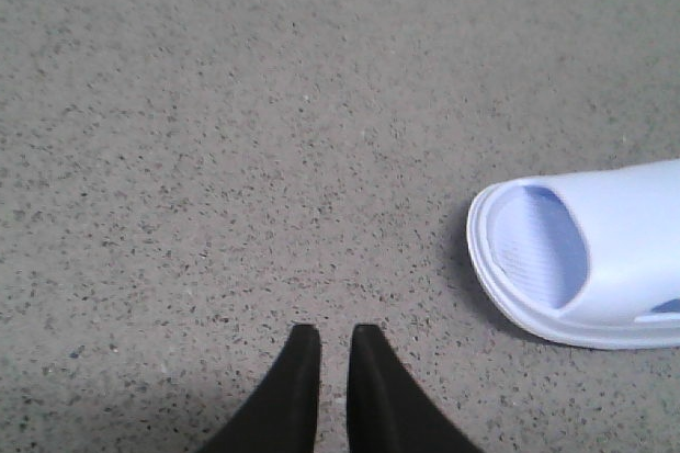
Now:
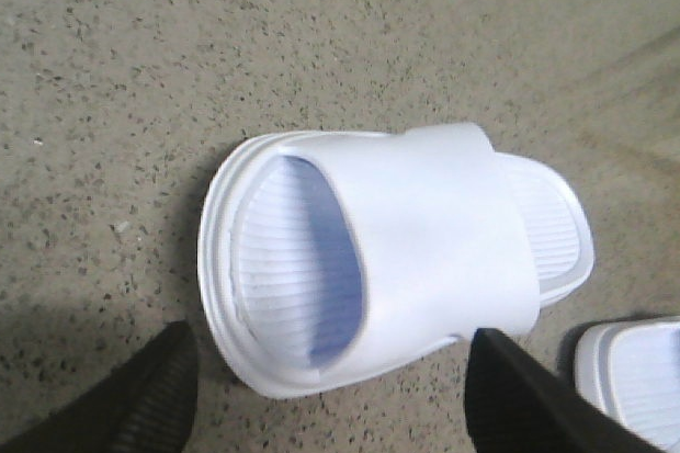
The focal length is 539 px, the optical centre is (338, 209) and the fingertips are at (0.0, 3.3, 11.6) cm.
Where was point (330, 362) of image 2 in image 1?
[566, 305]
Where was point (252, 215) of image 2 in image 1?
[502, 219]
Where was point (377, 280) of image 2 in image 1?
[599, 251]
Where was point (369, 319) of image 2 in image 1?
[592, 274]
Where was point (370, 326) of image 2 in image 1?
[593, 278]
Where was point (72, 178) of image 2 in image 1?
[394, 205]
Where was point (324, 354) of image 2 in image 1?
[561, 301]
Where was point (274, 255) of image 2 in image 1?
[520, 245]
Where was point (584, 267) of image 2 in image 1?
out of view
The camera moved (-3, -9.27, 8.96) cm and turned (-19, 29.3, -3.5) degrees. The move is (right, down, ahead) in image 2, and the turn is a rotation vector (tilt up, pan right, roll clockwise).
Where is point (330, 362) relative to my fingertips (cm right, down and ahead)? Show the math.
Same point in image 1: (566, 305)
Lens distortion: small
Corrected for the turn = (566, 305) rotated by (19, -29.3, 3.5) degrees = (275, 125)
Shift in y = 125 - 362 = -237 px
Pixels from centre = 125 - 209 = -84 px
Depth = (focal length × move down - pixels from centre × move ahead) / shift = (539 × (-9.27) - (-84) × 8.96) / (-237) = (-4996.53 - (-752.64)) / (-237) = -4243.89 / (-237) = 17.9 cm
Right of the camera = (x - centre x) × depth / focal length = (330 - 338) × 17.9 / 539 = -0.3 cm
Down from the camera = (y - centre y) × depth / focal length = (362 - 209) × 17.9 / 539 = 5.1 cm
From the fingertips = (right, down, depth) - fingertips = (-0.3, 5.1, 17.9) - (0.0, 3.3, 11.6) = (-0.3, 1.8, 6.3) cm
Between the fingers? no
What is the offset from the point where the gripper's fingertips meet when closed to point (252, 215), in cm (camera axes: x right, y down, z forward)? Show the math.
Same point in image 1: (502, 219)
Lens distortion: small
Corrected for the turn = (502, 219) rotated by (19, -29.3, 3.5) degrees = (223, 34)
Shift in y = 34 - 215 = -181 px
Pixels from centre = 34 - 209 = -175 px
Depth = (focal length × move down - pixels from centre × move ahead) / shift = (539 × (-9.27) - (-175) × 8.96) / (-181) = (-4996.53 - (-1568)) / (-181) = -3428.53 / (-181) = 18.9 cm
Right of the camera = (x - centre x) × depth / focal length = (252 - 338) × 18.9 / 539 = -3.0 cm
Down from the camera = (y - centre y) × depth / focal length = (215 - 209) × 18.9 / 539 = 0.2 cm
From the fingertips = (right, down, depth) - fingertips = (-3.0, 0.2, 18.9) - (0.0, 3.3, 11.6) = (-3.0, -3.1, 7.3) cm
Between the fingers? no
